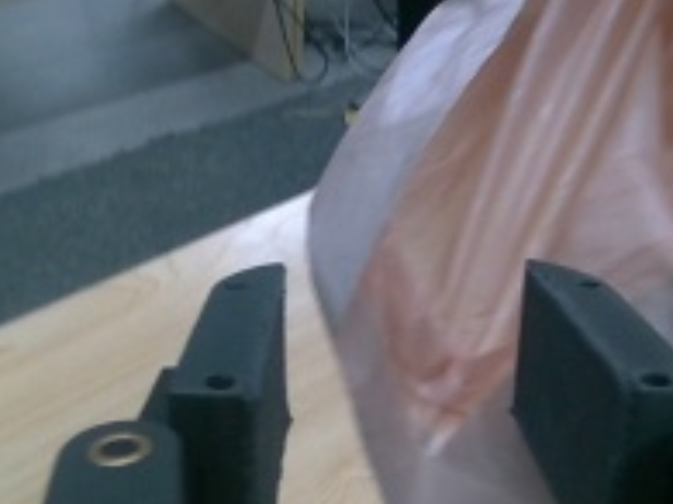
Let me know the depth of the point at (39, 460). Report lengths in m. It's 0.32 m away.
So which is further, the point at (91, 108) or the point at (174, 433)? The point at (91, 108) is the farther one.
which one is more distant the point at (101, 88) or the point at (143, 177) The point at (101, 88) is further away.
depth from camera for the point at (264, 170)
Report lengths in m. About 1.53 m.
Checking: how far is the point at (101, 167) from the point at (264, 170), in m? Looks like 0.33 m.
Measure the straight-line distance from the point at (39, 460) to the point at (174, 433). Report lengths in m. Close to 0.29 m.
